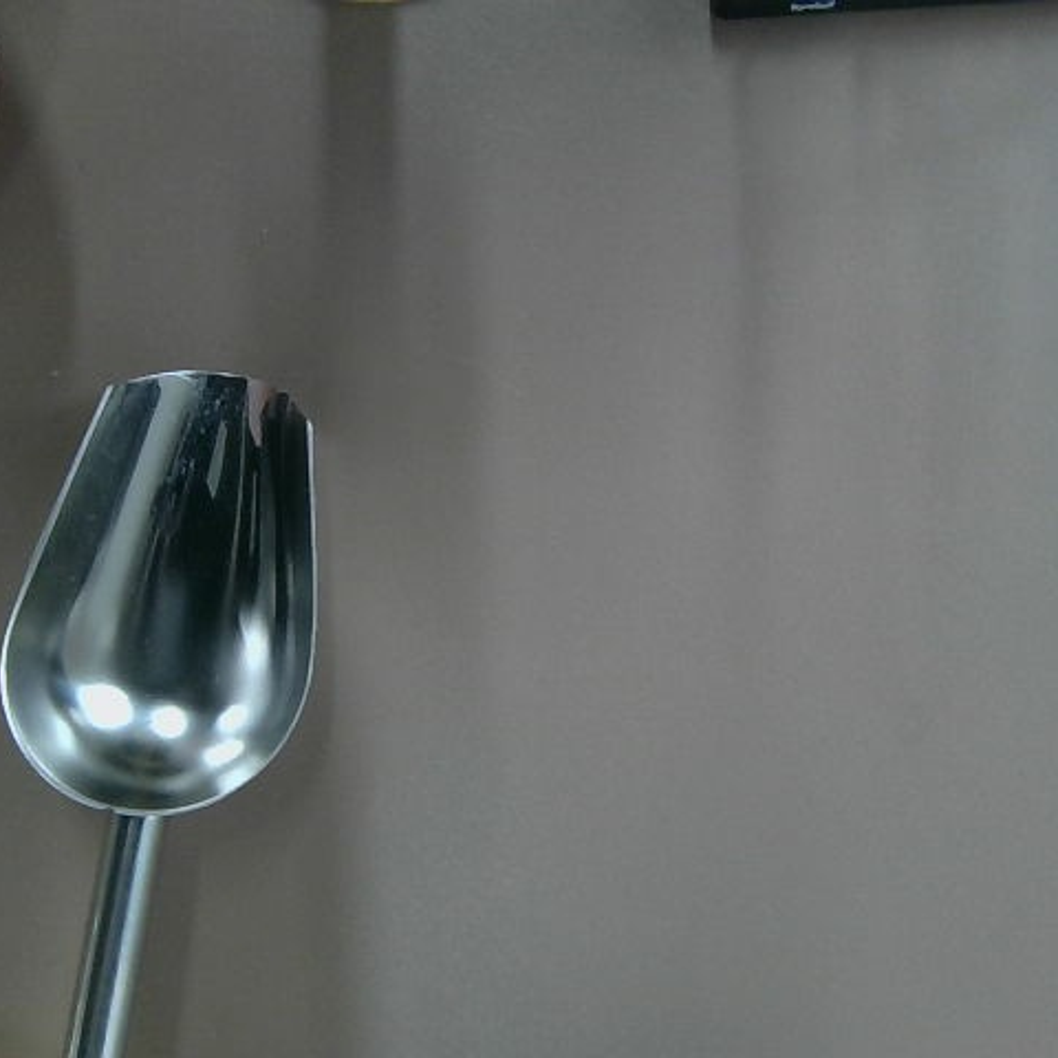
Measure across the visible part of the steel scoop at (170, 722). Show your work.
Actual span ≈ 9.1 cm
Edges: (1, 658), (271, 760)
Apparent span = √((271 − 1)² + (760 − 658)²) = 289 px
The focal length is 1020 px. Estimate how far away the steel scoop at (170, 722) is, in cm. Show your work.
Depth = focal length × actual span ÷ apparent span = 1020 × 9.1 ÷ 289 = 32.1 cm
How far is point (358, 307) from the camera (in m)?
0.362
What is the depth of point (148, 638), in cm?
33.1
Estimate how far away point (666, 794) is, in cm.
37.6
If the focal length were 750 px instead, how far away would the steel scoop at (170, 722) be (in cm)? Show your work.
Depth = focal length × actual span ÷ apparent span = 750 × 9.1 ÷ 289 = 23.6 cm
